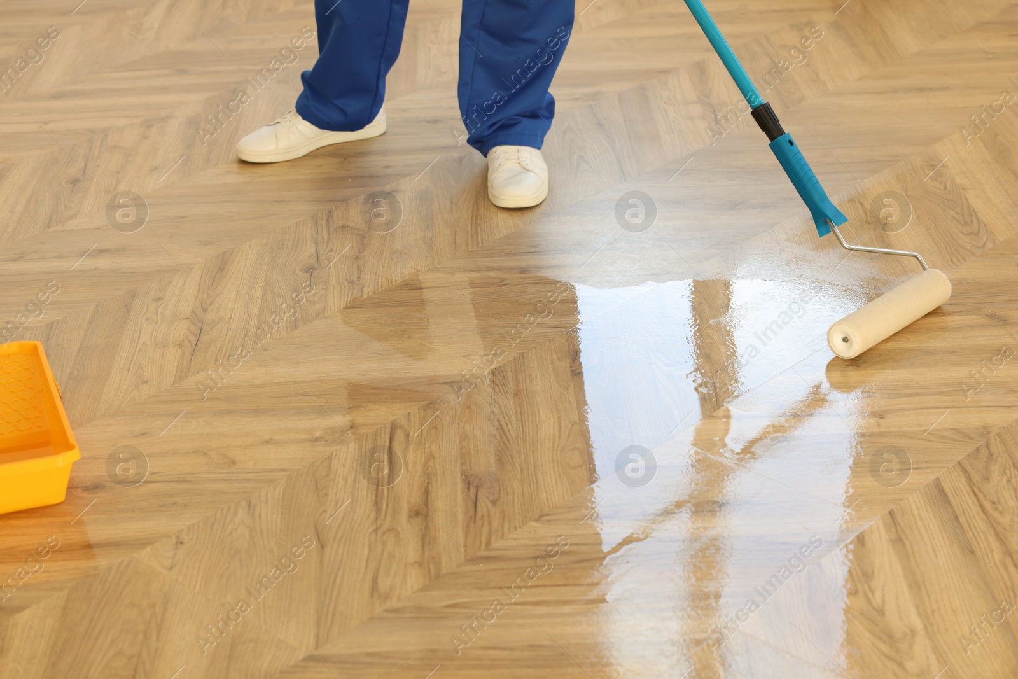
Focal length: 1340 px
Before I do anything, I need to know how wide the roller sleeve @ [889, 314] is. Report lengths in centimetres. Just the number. 5.6
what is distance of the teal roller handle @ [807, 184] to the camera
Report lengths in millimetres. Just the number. 2045
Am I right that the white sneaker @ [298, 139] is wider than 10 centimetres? No.
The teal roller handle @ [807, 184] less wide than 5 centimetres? Yes.
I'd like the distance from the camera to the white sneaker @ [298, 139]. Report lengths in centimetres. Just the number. 247.6
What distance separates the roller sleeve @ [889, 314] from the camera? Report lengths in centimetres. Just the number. 199.4
